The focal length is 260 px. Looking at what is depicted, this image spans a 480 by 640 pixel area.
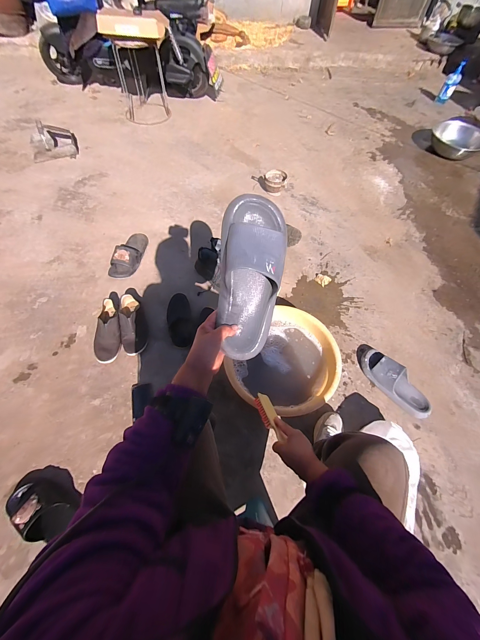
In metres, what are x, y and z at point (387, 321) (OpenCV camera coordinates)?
(0.686, 0.005, 1.193)

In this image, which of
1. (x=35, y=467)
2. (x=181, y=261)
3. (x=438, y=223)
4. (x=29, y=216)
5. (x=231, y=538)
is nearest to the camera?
(x=231, y=538)

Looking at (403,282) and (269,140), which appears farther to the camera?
(269,140)

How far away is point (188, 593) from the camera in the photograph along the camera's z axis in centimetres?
21.0

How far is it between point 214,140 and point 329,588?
2.32 m

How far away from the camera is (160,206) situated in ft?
5.05

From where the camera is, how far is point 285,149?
1963mm

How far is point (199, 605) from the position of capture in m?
0.20

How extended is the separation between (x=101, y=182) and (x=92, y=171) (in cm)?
15.4

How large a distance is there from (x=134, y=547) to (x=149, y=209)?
1610 millimetres

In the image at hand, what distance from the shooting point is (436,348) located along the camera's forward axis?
111.8 cm

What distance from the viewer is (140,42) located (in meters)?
1.80

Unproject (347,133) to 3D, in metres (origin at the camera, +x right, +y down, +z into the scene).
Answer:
(0.888, -1.545, 2.126)

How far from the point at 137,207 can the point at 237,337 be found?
1.40 meters

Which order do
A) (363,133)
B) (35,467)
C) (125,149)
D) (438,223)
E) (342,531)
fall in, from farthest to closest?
(363,133) > (125,149) > (438,223) > (35,467) > (342,531)

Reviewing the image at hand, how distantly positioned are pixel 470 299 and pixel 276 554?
1590mm

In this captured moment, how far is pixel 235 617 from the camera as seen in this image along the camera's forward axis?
0.703ft

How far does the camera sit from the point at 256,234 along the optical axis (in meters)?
0.42

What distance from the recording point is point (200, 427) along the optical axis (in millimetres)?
370

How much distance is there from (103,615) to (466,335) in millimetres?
1509

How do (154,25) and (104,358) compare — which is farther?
(154,25)

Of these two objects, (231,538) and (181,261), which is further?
(181,261)

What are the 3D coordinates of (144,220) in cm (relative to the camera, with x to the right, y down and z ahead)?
(-55.0, -57.5, 147.6)
